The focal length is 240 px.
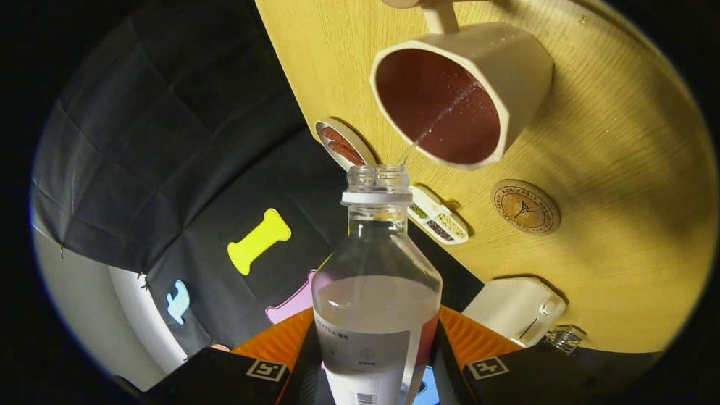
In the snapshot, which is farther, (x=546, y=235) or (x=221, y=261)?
(x=221, y=261)

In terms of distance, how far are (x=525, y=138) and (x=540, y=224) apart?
0.473 feet

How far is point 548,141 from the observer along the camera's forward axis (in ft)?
0.55

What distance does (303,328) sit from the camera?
10.4cm

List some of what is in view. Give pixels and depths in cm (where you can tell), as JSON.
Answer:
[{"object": "cream cup", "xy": [463, 96]}, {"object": "light wooden table", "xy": [634, 158]}, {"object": "clear plastic bottle", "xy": [377, 281]}, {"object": "round cork coaster", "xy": [525, 207], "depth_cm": 25.7}]

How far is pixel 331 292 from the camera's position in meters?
0.09

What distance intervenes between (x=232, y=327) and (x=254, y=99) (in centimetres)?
108.5

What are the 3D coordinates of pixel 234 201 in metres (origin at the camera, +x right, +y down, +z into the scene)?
(-0.572, -0.012, 0.973)

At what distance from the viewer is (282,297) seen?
738 millimetres

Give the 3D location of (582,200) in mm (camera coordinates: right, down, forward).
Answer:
(236, -6, 171)

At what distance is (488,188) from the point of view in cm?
30.3

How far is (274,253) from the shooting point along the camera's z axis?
81.3 cm

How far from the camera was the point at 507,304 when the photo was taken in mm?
318

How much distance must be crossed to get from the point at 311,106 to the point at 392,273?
0.60m

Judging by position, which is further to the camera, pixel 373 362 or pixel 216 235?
pixel 216 235

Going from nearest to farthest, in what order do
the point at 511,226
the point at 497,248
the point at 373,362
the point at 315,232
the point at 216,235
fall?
the point at 373,362
the point at 511,226
the point at 497,248
the point at 315,232
the point at 216,235

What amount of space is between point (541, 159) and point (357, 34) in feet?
0.95

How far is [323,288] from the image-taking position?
3.79 inches
